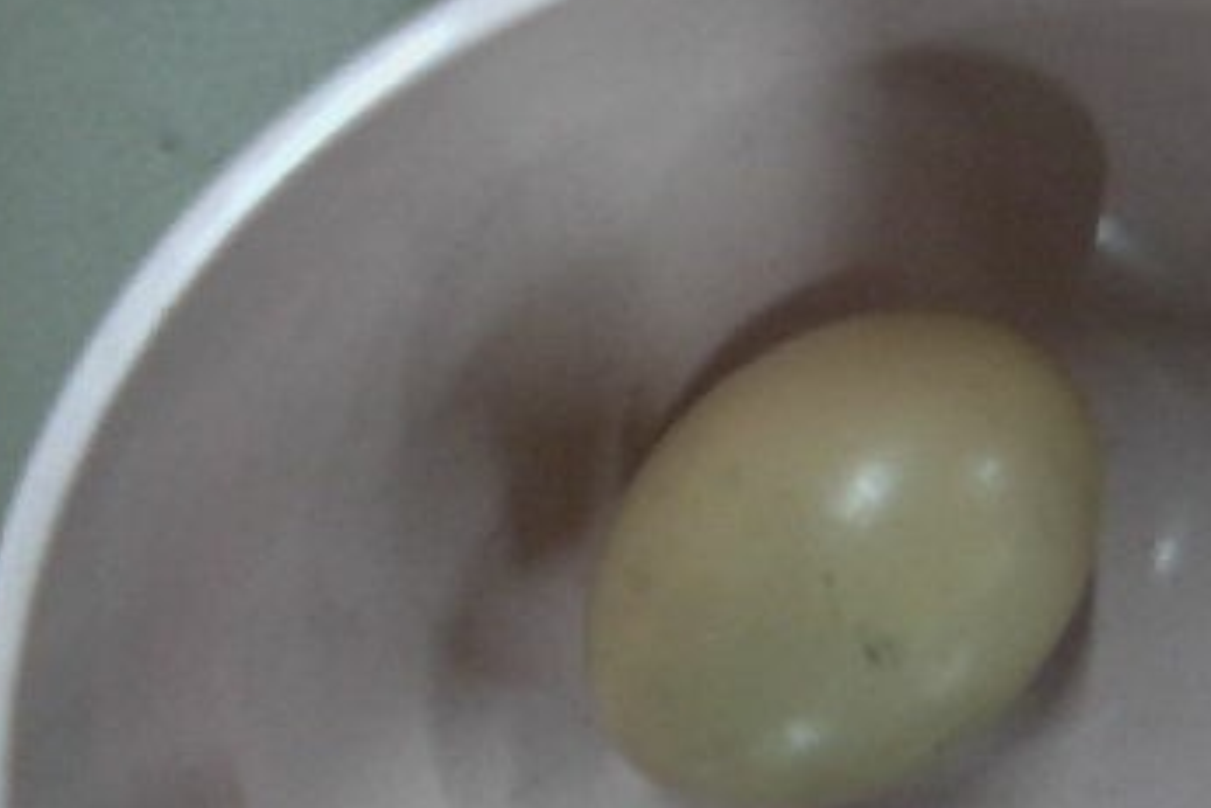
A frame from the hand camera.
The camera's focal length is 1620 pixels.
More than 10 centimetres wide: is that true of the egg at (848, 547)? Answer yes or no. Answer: No
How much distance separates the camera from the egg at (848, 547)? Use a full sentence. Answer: In camera coordinates, the egg at (848, 547) has a depth of 6.0 inches.
